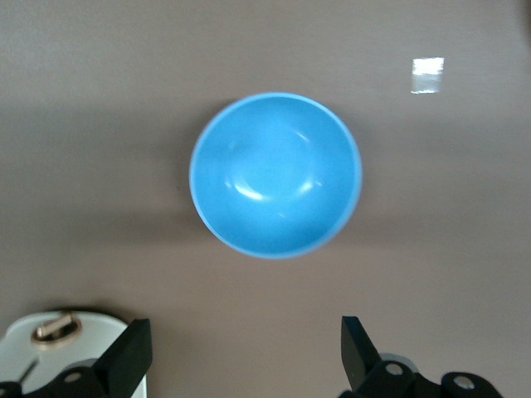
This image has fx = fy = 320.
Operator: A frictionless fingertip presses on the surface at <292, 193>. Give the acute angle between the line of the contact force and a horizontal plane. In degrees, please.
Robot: 73
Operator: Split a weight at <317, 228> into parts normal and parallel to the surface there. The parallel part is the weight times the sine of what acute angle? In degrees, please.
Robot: 66
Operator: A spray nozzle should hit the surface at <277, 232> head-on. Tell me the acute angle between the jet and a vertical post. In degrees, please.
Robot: 57
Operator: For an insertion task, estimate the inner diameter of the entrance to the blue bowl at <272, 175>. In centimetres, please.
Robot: 12.6
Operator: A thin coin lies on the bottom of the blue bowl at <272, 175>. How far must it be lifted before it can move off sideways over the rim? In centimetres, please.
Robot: 4.5
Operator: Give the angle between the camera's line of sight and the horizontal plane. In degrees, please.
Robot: 72
